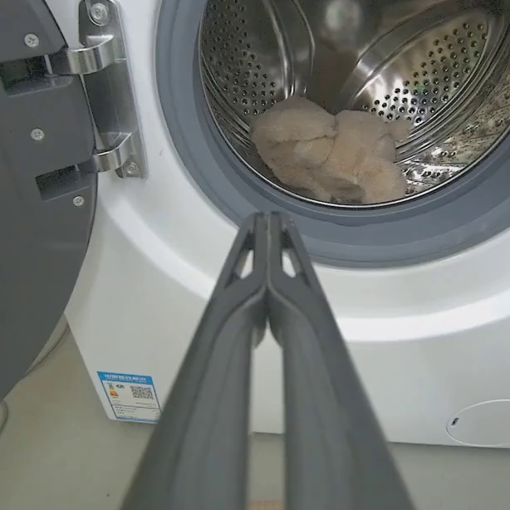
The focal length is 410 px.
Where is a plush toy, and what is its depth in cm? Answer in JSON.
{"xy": [325, 151], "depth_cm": 55.4}
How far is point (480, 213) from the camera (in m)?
0.36
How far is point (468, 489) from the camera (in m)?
0.50
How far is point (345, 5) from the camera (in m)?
0.60
